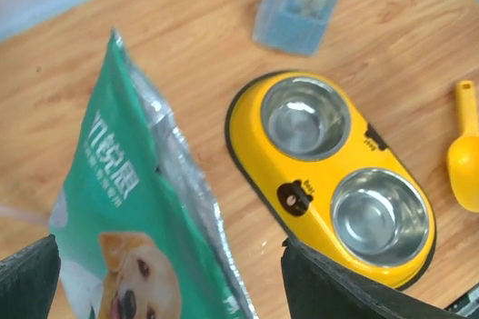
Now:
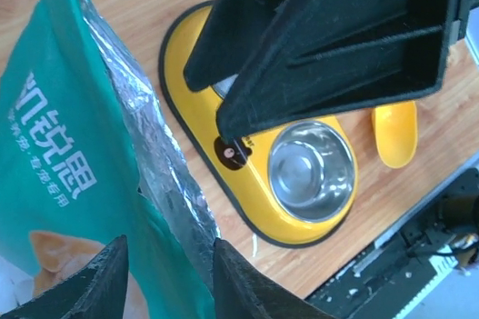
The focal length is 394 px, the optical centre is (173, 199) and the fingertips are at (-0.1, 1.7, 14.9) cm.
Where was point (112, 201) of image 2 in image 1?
[149, 195]
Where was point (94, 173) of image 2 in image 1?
[137, 175]
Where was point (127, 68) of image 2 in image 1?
[151, 96]
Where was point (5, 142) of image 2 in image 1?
[81, 162]
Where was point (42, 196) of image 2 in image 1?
[104, 200]
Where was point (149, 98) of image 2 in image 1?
[165, 113]
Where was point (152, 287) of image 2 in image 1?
[185, 272]
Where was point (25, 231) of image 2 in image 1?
[95, 234]
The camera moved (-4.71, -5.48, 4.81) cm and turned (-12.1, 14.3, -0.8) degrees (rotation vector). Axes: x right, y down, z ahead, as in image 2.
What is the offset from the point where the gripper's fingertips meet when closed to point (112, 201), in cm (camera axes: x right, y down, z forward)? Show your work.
In image 1: (149, 195)
Lens distortion: small
Corrected for the turn = (149, 195) rotated by (12.1, -14.3, 0.8) degrees = (45, 106)
Parallax in y = 106 - 201 = -95 px
Pixels from centre = 106 - 199 = -93 px
Depth = (focal length · move down - pixels from centre · move ahead) / parallax = (394 · (-5.48) - (-93) · 4.81) / (-95) = (-2159.12 - (-447.33)) / (-95) = -1711.79 / (-95) = 18.0 cm
Right of the camera = (x - centre x) · depth / focal length = (112 - 173) · 18.0 / 394 = -2.8 cm
Down from the camera = (y - centre y) · depth / focal length = (201 - 199) · 18.0 / 394 = 0.1 cm
From the fingertips = (right, down, depth) - fingertips = (-2.8, 0.1, 18.0) - (-0.1, 1.7, 14.9) = (-2.7, -1.6, 3.1) cm
Would the fingertips close on that exact spot? no
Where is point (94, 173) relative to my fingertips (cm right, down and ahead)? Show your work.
In image 1: (137, 175)
Lens distortion: small
Corrected for the turn = (137, 175) rotated by (12.1, -14.3, 0.8) degrees = (31, 83)
Parallax in y = 83 - 173 = -90 px
Pixels from centre = 83 - 199 = -116 px
Depth = (focal length · move down - pixels from centre · move ahead) / parallax = (394 · (-5.48) - (-116) · 4.81) / (-90) = (-2159.12 - (-557.96)) / (-90) = -1601.16 / (-90) = 17.8 cm
Right of the camera = (x - centre x) · depth / focal length = (94 - 173) · 17.8 / 394 = -3.6 cm
Down from the camera = (y - centre y) · depth / focal length = (173 - 199) · 17.8 / 394 = -1.2 cm
From the fingertips = (right, down, depth) - fingertips = (-3.6, -1.2, 17.8) - (-0.1, 1.7, 14.9) = (-3.5, -2.9, 2.9) cm
Would the fingertips close on that exact spot? no
